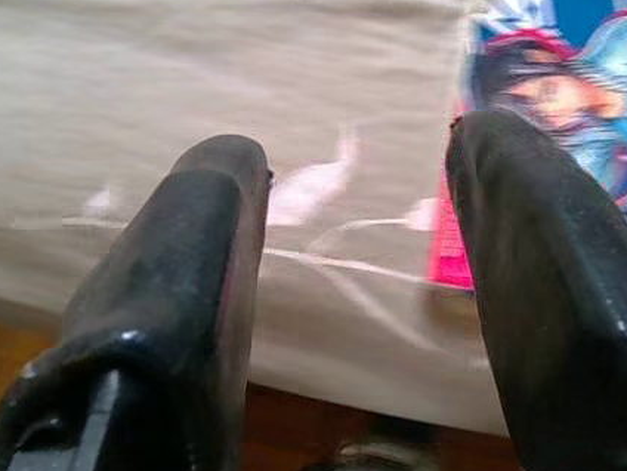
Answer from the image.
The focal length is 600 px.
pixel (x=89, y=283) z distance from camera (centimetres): 7
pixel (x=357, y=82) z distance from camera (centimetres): 27
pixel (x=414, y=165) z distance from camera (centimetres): 26
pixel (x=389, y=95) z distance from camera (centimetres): 27
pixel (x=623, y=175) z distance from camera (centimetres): 25
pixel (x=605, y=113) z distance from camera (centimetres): 25
